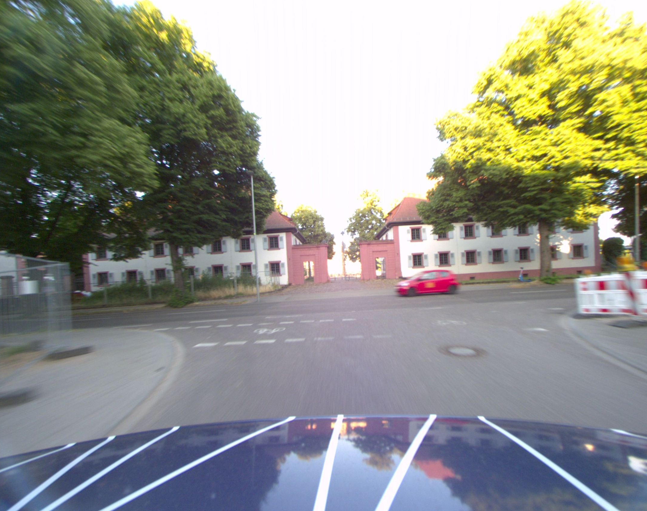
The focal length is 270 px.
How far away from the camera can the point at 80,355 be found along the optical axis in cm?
614

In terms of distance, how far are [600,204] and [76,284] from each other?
5067 centimetres

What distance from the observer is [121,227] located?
84.8 ft

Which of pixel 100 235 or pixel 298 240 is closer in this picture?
pixel 100 235

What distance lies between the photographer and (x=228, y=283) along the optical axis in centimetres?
2537

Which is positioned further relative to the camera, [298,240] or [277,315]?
[298,240]

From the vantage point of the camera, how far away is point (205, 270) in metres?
31.6

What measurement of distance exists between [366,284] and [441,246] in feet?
34.4

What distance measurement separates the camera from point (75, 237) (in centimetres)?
2116

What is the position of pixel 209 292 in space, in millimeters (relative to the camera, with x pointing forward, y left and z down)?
(24349, 9794, 3263)

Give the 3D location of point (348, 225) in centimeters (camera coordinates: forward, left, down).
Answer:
(4963, -478, -526)

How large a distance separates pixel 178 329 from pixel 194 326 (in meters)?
0.64

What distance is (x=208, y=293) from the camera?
936 inches

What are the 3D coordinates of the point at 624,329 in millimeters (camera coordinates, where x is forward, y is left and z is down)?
(5722, -6942, 1693)

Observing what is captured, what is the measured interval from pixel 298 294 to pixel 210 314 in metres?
8.83

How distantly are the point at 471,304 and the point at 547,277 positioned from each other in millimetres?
10326

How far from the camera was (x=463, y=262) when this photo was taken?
29985 mm

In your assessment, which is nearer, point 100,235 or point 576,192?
point 576,192

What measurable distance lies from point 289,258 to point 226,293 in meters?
9.74

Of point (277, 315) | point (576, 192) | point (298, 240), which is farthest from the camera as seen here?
point (298, 240)

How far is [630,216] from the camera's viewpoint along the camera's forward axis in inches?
816

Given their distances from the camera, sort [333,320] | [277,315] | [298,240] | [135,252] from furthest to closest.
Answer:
[298,240] > [135,252] > [277,315] > [333,320]

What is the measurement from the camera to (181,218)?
18.8 meters
